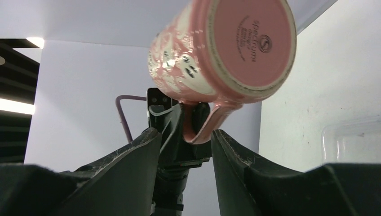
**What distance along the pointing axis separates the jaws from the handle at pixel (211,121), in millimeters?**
12 mm.

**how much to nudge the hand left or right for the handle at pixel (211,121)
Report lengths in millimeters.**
21 mm to the right.

